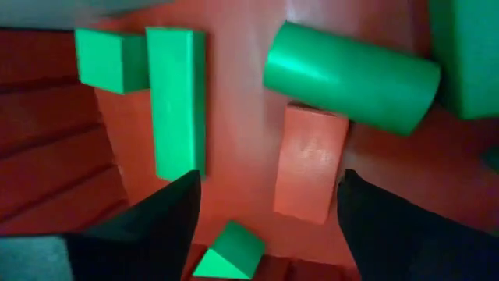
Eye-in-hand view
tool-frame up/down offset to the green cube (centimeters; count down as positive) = -4.9
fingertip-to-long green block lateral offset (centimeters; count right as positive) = -5.1
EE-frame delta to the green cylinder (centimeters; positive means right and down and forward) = [2.8, -4.5, 0.2]
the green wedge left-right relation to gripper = left
